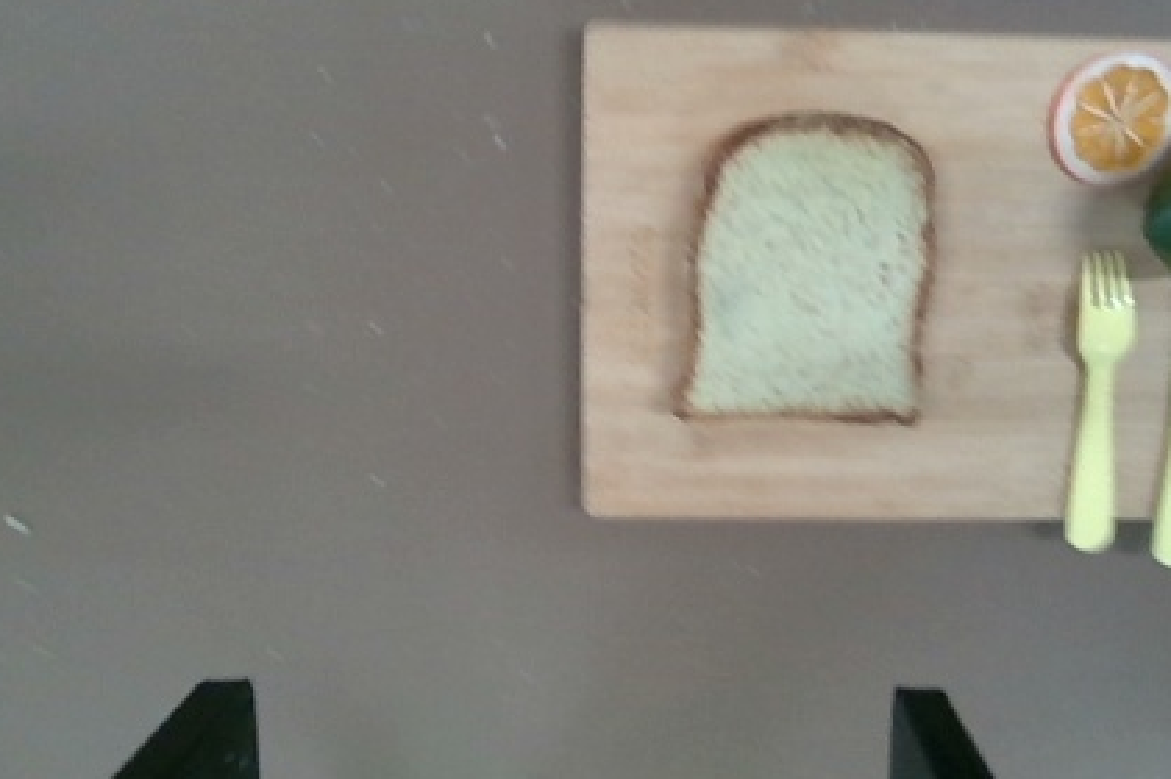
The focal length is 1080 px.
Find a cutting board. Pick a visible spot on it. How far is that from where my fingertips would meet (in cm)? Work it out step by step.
Where the fingertips would meet: pixel (584, 713), depth ≈ 16.4 cm
Cutting board: pixel (663, 93), depth ≈ 46.5 cm
Forward = object depth − fingertip depth = 46.5 − 16.4 = 30.1 cm
Right of the fingertips ≈ 1.4 cm
Down from the fingertips ≈ -15.9 cm
Straight-line distance = √(forward² + right² + down²) = √(30.1² + 1.4² + (-15.9)²) = 34.1 cm
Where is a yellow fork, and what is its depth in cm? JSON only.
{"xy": [1108, 304], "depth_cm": 49.5}
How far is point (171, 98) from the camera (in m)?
0.475
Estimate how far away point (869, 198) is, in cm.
46.5
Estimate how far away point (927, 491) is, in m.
0.540
